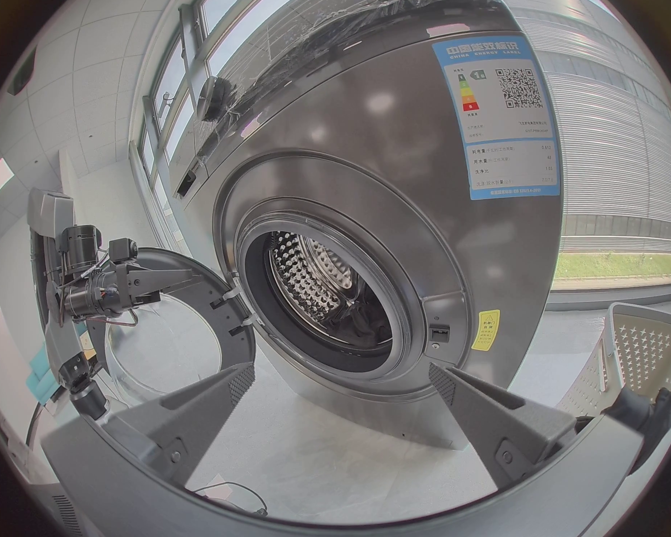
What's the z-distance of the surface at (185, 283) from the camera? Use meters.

roughly 0.315 meters

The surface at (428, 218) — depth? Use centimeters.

roughly 12.9 centimeters

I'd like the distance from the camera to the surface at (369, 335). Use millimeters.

roughly 353 millimeters

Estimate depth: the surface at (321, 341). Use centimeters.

roughly 41.5 centimeters

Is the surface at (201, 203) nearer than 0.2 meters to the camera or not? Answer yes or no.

no

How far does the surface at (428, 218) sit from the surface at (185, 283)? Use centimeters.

roughly 42.0 centimeters

